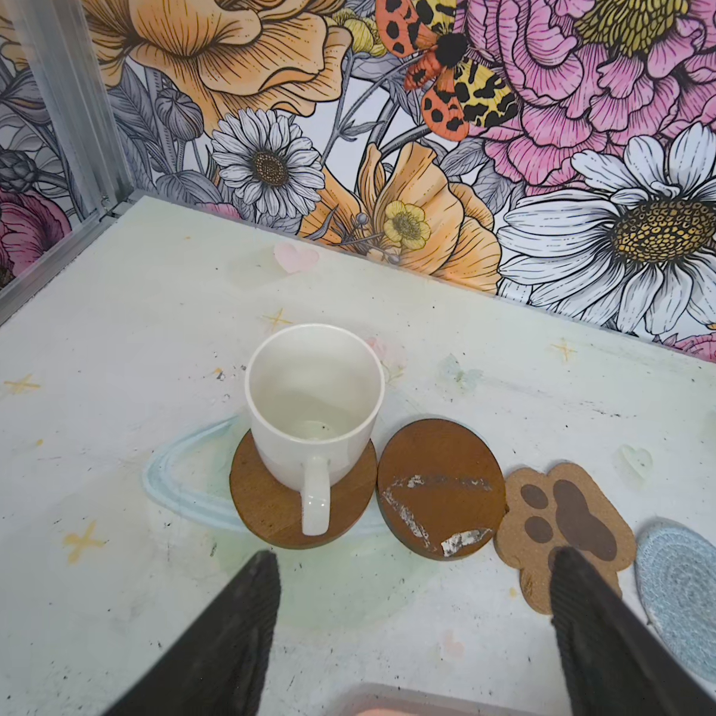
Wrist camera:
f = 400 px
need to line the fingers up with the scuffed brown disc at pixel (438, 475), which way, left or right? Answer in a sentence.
The scuffed brown disc at pixel (438, 475) lies to the gripper's right.
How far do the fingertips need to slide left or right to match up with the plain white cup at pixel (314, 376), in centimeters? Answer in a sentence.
Measured left/right from the fingertips, the plain white cup at pixel (314, 376) sits 7.2cm left.
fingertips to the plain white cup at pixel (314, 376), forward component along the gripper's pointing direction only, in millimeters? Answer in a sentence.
The approach depth from the fingertips to the plain white cup at pixel (314, 376) is about 192mm.
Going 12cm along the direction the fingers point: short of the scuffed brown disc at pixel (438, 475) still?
Yes
